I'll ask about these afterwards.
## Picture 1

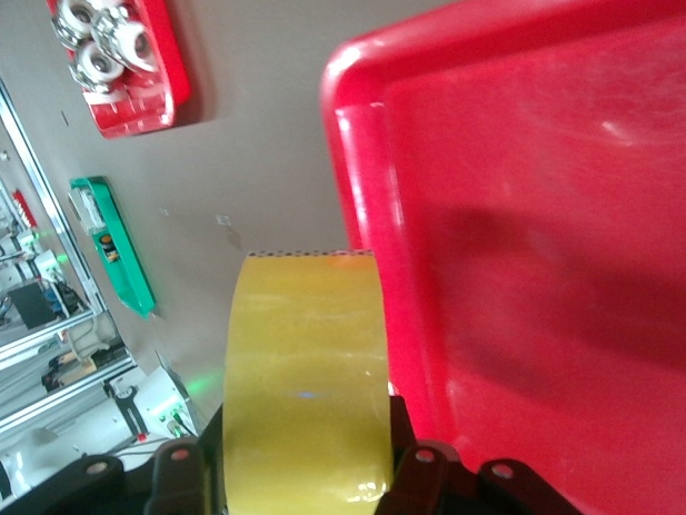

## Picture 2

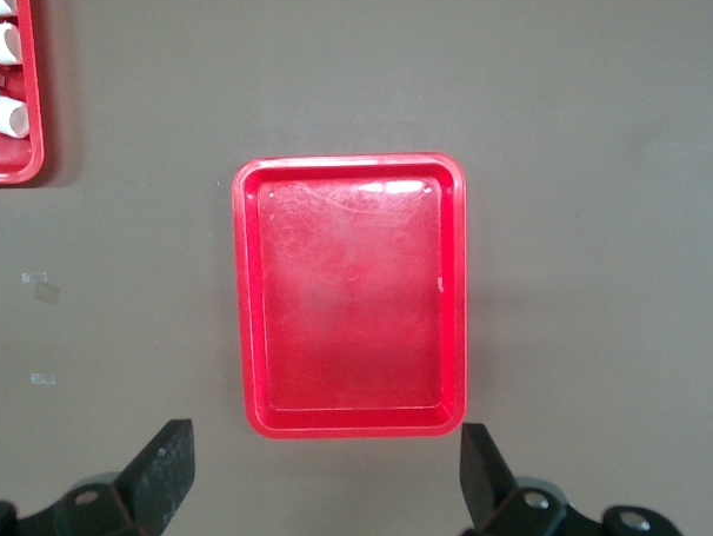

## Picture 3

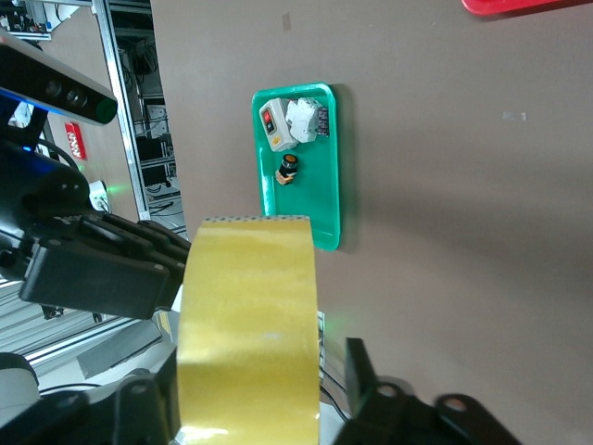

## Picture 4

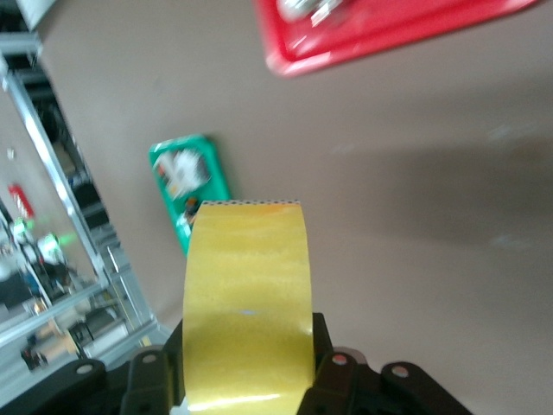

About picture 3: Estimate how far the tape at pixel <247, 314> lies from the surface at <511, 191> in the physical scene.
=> ~48.1 centimeters
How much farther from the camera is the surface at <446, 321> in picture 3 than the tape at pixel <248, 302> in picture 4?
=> 48.9 centimeters
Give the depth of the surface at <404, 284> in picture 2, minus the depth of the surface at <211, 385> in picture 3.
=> 43.7 centimeters
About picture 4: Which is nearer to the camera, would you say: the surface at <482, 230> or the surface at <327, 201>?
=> the surface at <482, 230>
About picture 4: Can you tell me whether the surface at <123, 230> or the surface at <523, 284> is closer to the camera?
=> the surface at <523, 284>
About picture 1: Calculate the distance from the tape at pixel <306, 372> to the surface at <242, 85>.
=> ~30.5 centimeters
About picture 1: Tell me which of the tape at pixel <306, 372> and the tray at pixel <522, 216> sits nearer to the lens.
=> the tape
